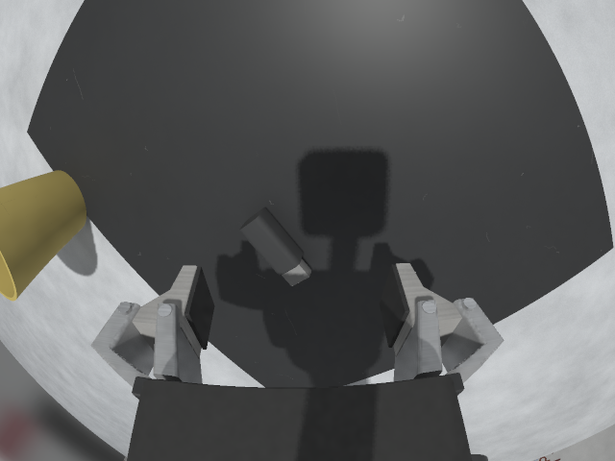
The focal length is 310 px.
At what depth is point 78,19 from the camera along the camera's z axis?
0.411 feet

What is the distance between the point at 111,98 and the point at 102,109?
0.012m

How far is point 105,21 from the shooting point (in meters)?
0.126

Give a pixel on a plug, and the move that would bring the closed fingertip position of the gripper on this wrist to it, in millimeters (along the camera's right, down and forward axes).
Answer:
(276, 247), offset (-13, -12, 49)

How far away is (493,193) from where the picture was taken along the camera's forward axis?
0.139 m

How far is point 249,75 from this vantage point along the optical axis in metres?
0.135

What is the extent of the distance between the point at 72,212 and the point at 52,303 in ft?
0.713

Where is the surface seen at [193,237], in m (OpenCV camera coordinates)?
(-0.073, 0.005, 0.187)

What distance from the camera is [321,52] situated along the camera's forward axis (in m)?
0.124

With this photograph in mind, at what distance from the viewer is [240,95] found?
14.0 cm

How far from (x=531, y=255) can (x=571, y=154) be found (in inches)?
2.55

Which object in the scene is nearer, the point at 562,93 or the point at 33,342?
the point at 562,93

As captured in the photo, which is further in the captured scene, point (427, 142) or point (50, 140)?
point (50, 140)

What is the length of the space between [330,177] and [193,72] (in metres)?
0.091

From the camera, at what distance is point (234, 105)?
14.3cm

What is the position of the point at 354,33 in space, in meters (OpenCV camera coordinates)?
(0.022, -0.089, 0.117)

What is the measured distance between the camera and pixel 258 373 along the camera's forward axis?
0.245 meters

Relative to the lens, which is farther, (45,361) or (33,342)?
(45,361)

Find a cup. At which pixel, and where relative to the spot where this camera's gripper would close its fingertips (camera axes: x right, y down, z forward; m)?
[22,228], offset (-0.172, -0.023, 0.020)
